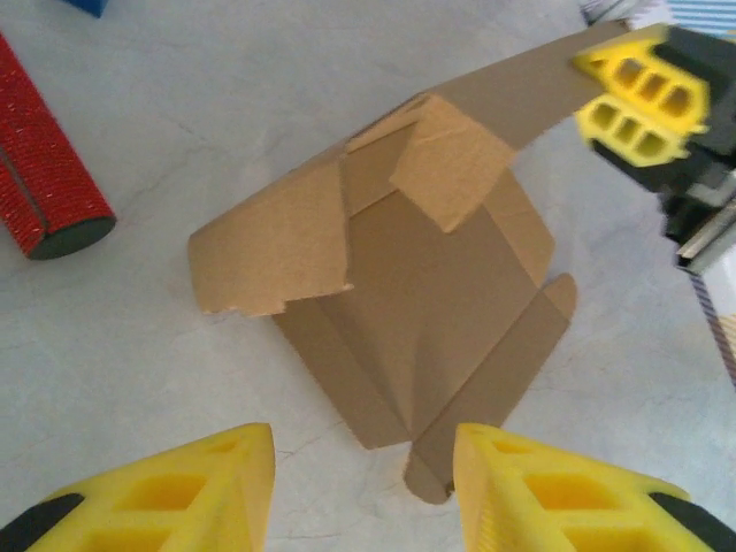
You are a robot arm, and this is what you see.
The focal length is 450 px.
Operator: Is my end effector aligned on the red glittery cylinder at (54,209) inside 50 mm? True or false?
Robot: false
Operator: Give the straight-line distance between the paper box at (395,255) and the tool tip.
Robot: 233 mm
Operator: i need the depth for the red glittery cylinder at (54,209)
Robot: 181 mm
